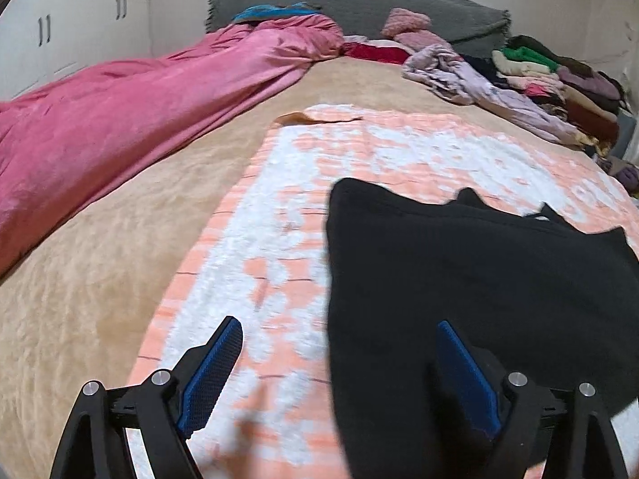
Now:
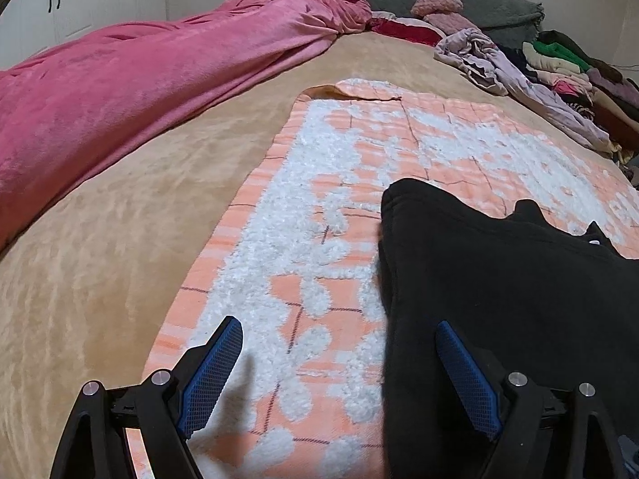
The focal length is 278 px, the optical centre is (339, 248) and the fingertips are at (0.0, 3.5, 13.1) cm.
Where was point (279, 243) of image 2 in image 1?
[251, 237]
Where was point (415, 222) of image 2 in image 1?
[350, 209]
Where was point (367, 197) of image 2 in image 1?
[322, 200]
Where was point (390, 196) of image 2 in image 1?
[332, 193]
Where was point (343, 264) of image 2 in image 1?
[299, 249]
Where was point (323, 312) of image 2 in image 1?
[282, 282]
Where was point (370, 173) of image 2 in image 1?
[326, 182]
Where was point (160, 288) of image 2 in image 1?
[160, 275]
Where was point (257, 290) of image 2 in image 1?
[234, 270]
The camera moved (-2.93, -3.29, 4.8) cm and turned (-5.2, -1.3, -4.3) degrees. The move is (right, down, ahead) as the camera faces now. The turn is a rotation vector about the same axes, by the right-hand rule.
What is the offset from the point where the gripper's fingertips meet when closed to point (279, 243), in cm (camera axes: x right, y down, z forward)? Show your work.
Match in image 1: (251, 237)
Lens distortion: small
Corrected for the turn = (251, 237) rotated by (5.2, 1.3, 4.3) degrees = (259, 205)
Disparity in y = 205 - 243 = -38 px
Pixels from centre = 205 - 248 = -43 px
Depth = (focal length · move down - pixels from centre · move ahead) / disparity = (278 · (-3.29) - (-43) · 4.8) / (-38) = (-914.62 - (-206.4)) / (-38) = -708.22 / (-38) = 18.6 cm
Right of the camera = (x - centre x) · depth / focal length = (279 - 339) · 18.6 / 278 = -4.0 cm
Down from the camera = (y - centre y) · depth / focal length = (243 - 248) · 18.6 / 278 = -0.3 cm
From the fingertips = (right, down, depth) - fingertips = (-4.0, -0.3, 18.6) - (0.0, 3.5, 13.1) = (-4.0, -3.8, 5.5) cm
Is that point where the fingertips would close? no
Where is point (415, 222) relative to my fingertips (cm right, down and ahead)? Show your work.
Match in image 1: (350, 209)
Lens distortion: small
Corrected for the turn = (350, 209) rotated by (5.2, 1.3, 4.3) degrees = (360, 184)
Disparity in x = 360 - 415 = -55 px
Pixels from centre = 360 - 339 = 21 px
Depth = (focal length · move right - pixels from centre · move ahead) / disparity = (278 · (-2.93) - 21 · 4.8) / (-55) = (-814.54 - 100.8) / (-55) = -915.34 / (-55) = 16.6 cm
Right of the camera = (x - centre x) · depth / focal length = (415 - 339) · 16.6 / 278 = 4.5 cm
Down from the camera = (y - centre y) · depth / focal length = (222 - 248) · 16.6 / 278 = -1.6 cm
From the fingertips = (right, down, depth) - fingertips = (4.5, -1.6, 16.6) - (0.0, 3.5, 13.1) = (4.5, -5.1, 3.5) cm
Is that point where the fingertips would close? no
